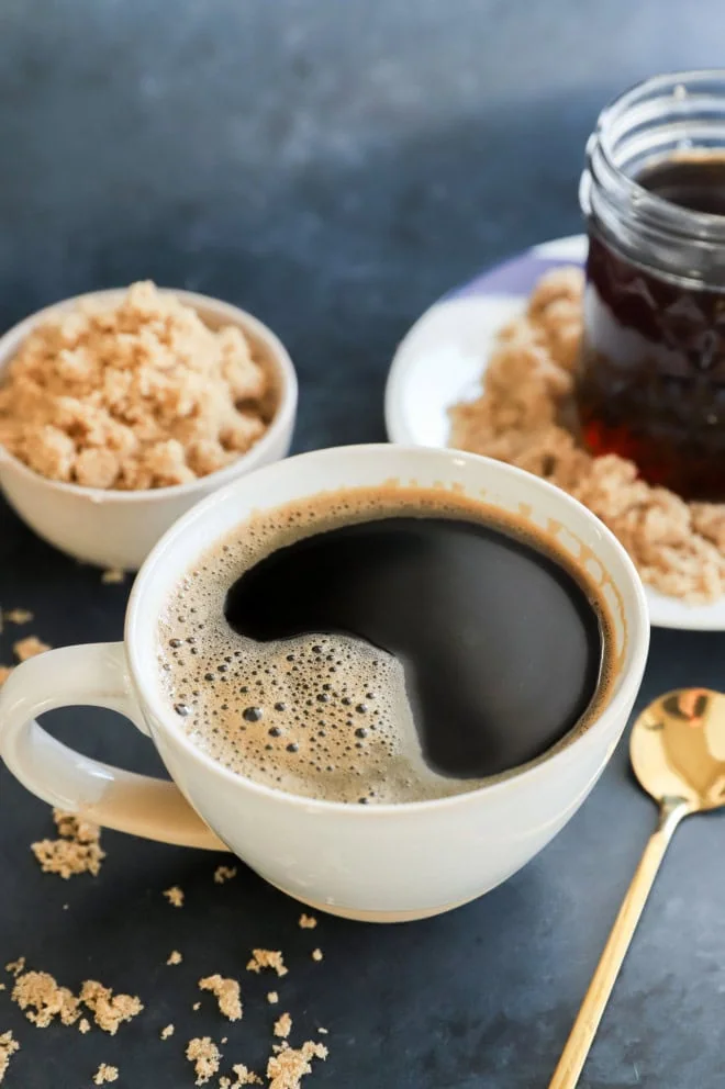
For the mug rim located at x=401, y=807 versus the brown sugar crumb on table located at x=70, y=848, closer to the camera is the mug rim.
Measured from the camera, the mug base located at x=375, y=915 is 366 millimetres away.
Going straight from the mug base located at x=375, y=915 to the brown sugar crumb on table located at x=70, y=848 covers 68 millimetres.
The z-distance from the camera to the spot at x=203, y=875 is 387 millimetres.
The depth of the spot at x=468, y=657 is 369 millimetres.
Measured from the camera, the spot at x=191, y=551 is 373 millimetres away.
